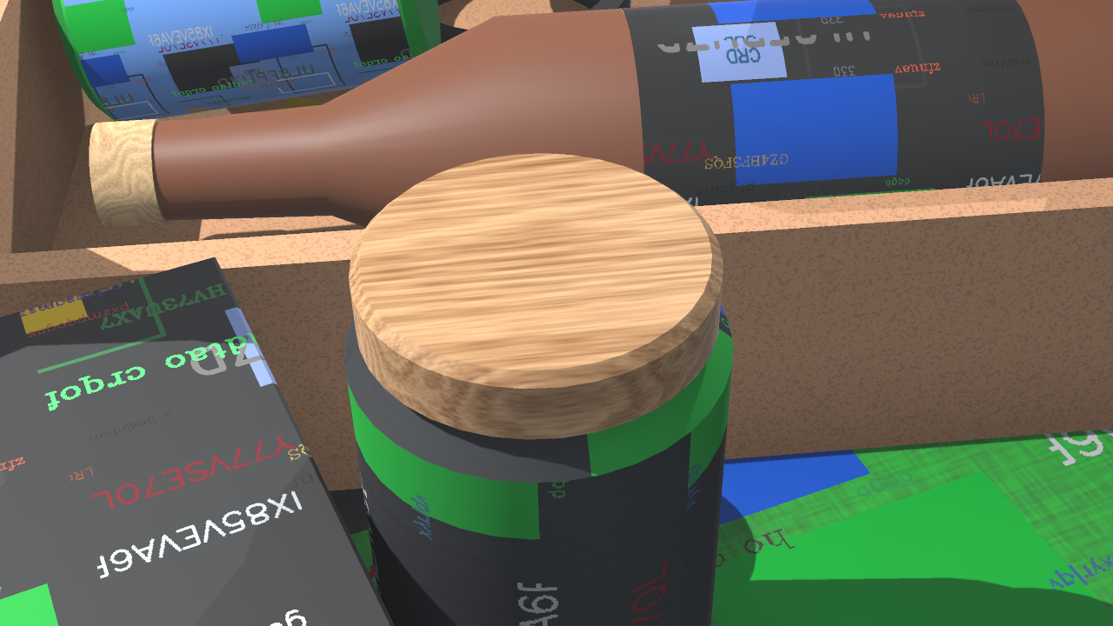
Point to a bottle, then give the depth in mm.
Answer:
(664, 109), 395 mm

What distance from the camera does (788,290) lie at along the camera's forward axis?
354 mm

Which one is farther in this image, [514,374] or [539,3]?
[539,3]

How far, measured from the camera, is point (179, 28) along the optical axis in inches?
17.72

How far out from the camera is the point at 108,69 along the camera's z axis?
457 mm

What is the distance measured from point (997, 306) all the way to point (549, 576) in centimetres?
16.4

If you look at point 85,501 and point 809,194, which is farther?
point 809,194

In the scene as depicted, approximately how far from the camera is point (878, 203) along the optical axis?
0.349m

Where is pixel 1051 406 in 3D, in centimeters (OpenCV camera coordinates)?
(13.0, 2.5, 38.9)

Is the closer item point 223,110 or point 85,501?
point 85,501

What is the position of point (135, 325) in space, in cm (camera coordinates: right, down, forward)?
(-8.5, 0.3, 29.8)

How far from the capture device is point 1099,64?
403 millimetres

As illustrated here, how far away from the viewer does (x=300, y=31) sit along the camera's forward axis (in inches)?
17.79

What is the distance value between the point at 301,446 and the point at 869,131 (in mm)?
197

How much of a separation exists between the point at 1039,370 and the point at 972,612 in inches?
2.69

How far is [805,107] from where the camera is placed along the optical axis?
0.397 metres

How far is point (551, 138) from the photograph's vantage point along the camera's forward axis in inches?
15.48

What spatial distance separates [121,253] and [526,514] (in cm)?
14.4
